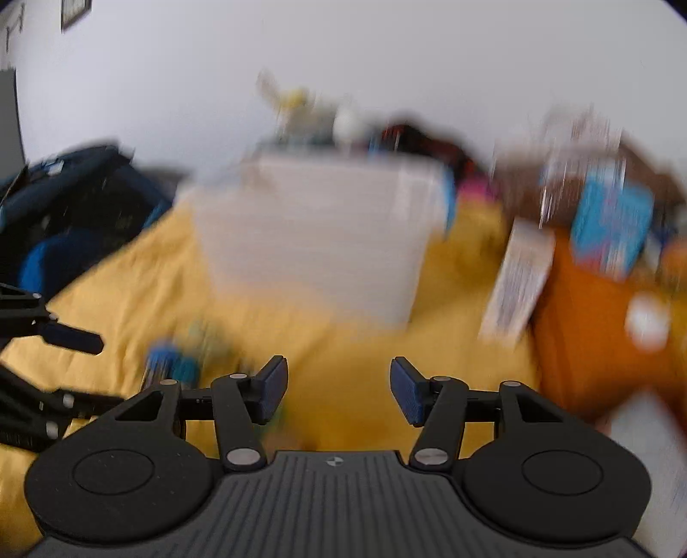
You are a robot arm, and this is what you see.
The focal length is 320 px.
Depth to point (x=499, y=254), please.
358 mm
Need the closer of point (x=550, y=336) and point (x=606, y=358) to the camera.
point (x=606, y=358)
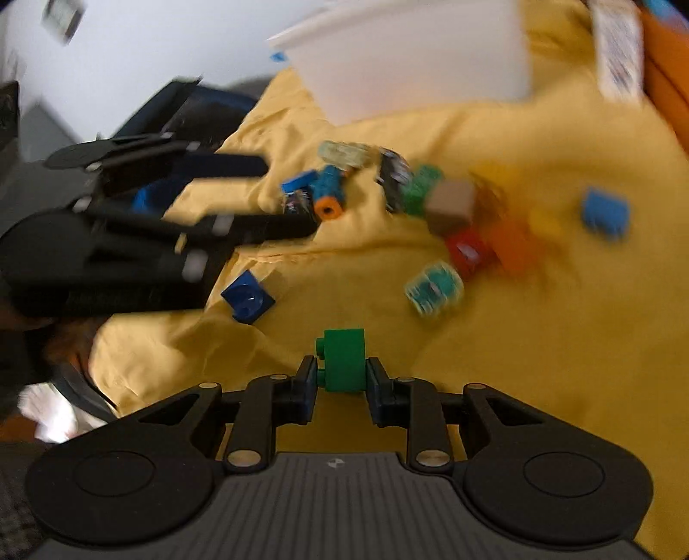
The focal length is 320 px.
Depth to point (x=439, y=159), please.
241 mm
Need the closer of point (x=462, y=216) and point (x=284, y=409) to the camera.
point (x=284, y=409)
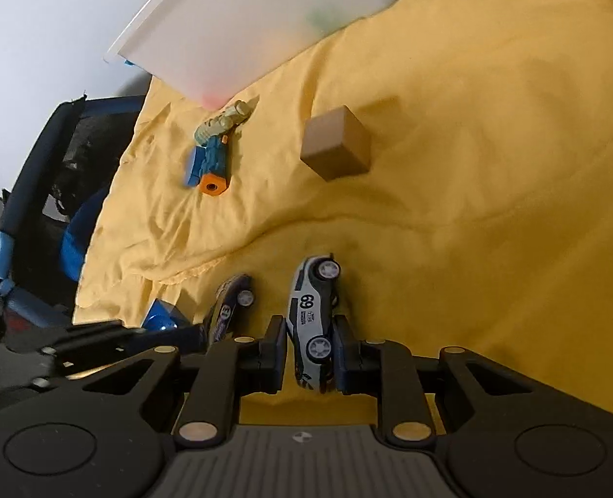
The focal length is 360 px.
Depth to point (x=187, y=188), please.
313 mm
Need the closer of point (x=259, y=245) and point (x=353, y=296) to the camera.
point (x=353, y=296)
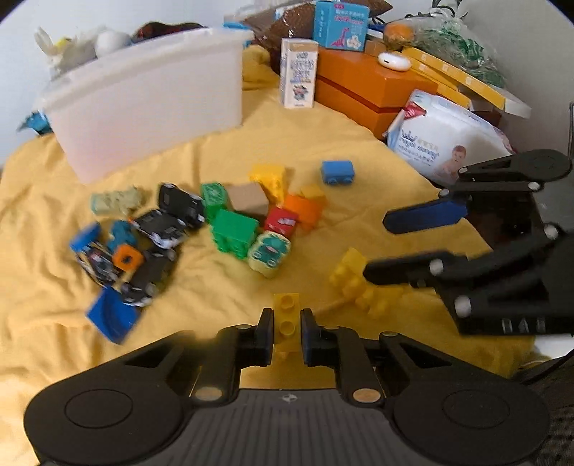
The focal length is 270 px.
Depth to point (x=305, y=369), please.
156 mm
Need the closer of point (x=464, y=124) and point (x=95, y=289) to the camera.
point (x=95, y=289)
